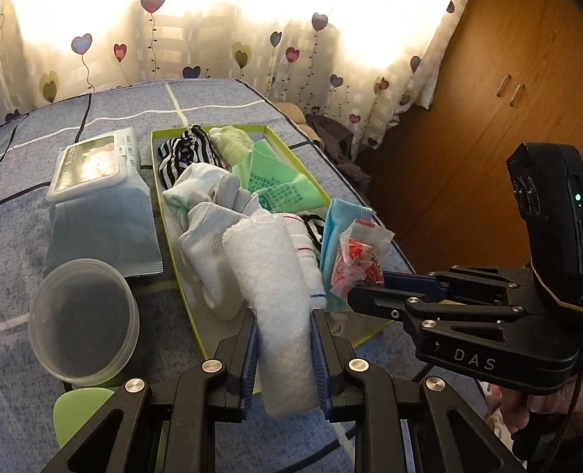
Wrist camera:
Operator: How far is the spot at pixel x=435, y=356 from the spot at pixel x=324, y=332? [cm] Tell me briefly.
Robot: Around 5.2 centimetres, point to point.
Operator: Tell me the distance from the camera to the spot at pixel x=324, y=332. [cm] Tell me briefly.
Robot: Estimated at 9.7 centimetres.
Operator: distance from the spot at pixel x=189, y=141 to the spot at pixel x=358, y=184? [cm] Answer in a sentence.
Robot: It comes to 70.1 centimetres.
